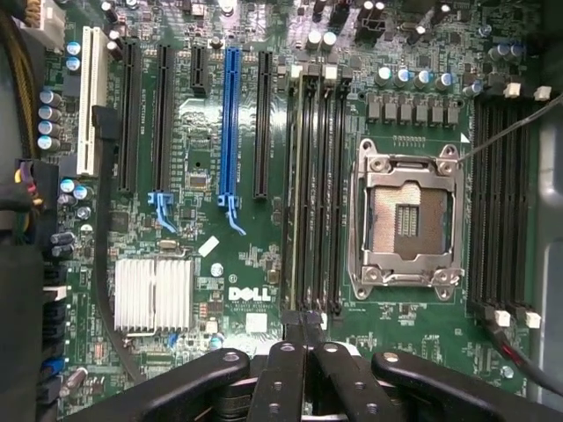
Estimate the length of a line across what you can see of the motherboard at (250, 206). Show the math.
Actual size ≈ 31.0 cm
Edge pixels: (59, 207), (534, 206)
Apparent size = √((534 − 59)² + (207 − 206)²) = 475 px
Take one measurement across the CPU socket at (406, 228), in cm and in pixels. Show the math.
Actual size ≈ 8.4 cm
Edge pixels: (406, 285), (407, 155)
Apparent size = √((407 − 406)² + (285 − 155)²) = 130 px
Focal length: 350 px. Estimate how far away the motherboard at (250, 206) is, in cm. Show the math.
Distance = focal length × actual size / apparent size = 350 × 31.0 / 475 = 22.8 cm
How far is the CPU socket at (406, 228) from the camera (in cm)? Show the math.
Distance = focal length × actual size / apparent size = 350 × 8.4 / 130 = 22.6 cm
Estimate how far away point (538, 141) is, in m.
0.235
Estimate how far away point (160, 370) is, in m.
0.215
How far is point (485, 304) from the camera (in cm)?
21.9
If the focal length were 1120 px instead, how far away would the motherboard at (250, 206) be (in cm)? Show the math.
Distance = focal length × actual size / apparent size = 1120 × 31.0 / 475 = 73.1 cm
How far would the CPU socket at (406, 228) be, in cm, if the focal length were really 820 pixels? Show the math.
Distance = focal length × actual size / apparent size = 820 × 8.4 / 130 = 53.0 cm
